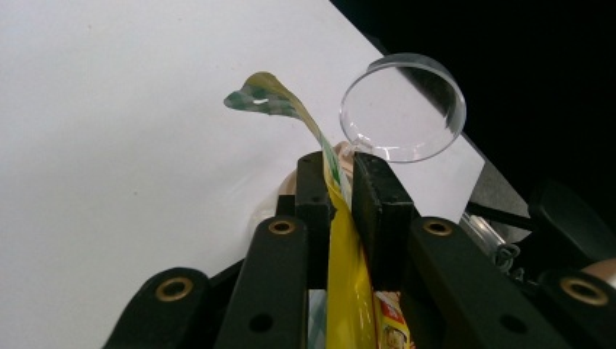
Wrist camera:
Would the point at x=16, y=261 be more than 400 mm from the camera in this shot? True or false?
false

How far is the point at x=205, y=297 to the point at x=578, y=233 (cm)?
~47 cm

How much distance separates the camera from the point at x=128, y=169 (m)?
~0.26 m

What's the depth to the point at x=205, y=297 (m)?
~0.06 m

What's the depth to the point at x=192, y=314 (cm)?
~5 cm

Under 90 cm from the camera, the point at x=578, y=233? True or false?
true

